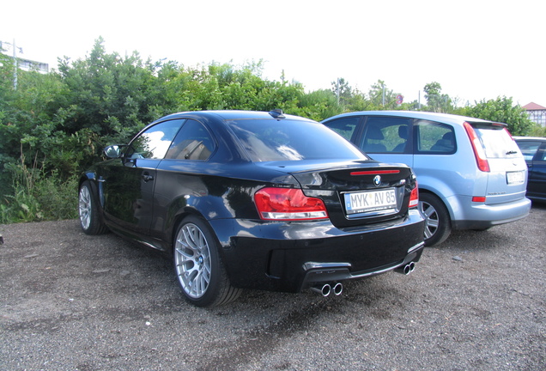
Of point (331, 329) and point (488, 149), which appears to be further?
point (488, 149)

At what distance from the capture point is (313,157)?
3.50 m

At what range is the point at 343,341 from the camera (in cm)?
290

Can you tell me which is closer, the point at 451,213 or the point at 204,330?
the point at 204,330

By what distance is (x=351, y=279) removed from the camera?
9.80ft

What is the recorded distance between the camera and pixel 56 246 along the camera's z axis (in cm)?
518

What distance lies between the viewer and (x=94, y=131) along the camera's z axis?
7.65m

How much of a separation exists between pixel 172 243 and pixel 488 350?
7.96 feet

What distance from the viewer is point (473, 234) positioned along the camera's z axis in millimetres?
6203

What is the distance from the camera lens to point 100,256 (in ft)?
15.6

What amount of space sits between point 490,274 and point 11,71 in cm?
733

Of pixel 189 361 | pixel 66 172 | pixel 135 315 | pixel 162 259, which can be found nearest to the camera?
pixel 189 361

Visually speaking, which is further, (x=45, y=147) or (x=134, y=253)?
(x=45, y=147)

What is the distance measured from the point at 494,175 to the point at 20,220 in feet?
21.3

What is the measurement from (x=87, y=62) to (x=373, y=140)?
521cm

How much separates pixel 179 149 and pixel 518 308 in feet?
10.0

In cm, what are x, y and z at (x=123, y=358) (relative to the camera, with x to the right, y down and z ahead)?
(-89, 103, 264)

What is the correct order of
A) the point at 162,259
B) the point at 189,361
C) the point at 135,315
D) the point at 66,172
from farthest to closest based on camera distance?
the point at 66,172
the point at 162,259
the point at 135,315
the point at 189,361

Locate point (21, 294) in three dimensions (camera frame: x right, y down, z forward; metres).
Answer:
(-2.06, 0.90, 3.65)

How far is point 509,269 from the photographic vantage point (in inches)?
181

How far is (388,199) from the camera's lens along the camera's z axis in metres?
3.29

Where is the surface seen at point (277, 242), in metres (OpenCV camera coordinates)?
(0.03, 0.36, 2.82)

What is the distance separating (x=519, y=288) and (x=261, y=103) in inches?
282
